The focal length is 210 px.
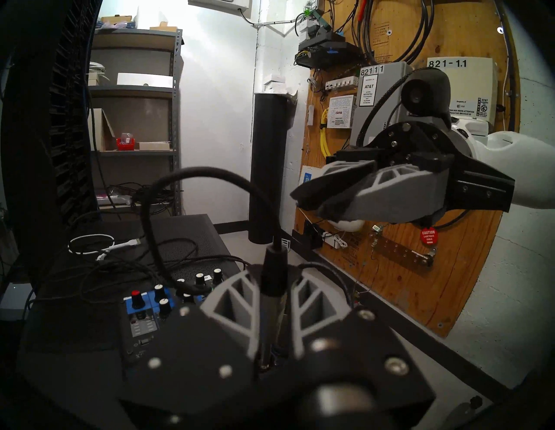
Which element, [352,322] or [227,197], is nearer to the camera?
[352,322]

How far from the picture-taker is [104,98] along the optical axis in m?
1.191

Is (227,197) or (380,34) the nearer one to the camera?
(380,34)

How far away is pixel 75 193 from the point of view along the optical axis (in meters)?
0.463

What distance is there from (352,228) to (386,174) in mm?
1052

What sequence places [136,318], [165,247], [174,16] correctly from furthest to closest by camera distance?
1. [174,16]
2. [165,247]
3. [136,318]

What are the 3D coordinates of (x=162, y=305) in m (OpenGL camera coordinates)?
(-0.120, -0.096, -0.207)

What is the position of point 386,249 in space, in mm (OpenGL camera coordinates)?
(559, -181, -1037)

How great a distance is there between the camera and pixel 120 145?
114.5 centimetres

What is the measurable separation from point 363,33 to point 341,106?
0.410m

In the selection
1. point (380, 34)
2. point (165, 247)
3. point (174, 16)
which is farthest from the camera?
point (174, 16)

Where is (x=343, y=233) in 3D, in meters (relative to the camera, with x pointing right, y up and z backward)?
(0.410, -0.118, -1.268)

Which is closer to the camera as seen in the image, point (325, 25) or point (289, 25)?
point (325, 25)

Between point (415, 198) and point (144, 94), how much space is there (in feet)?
5.372

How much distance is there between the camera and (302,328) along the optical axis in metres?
0.078

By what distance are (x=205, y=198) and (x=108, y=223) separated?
52.14 inches

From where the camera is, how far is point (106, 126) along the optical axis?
1098mm

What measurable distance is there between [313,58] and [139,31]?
3.343 ft

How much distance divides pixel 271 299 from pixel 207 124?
69.17 inches

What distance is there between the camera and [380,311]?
3.610ft

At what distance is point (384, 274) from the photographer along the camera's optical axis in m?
1.063

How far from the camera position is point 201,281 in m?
0.264

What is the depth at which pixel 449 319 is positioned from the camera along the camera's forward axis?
2.578 ft
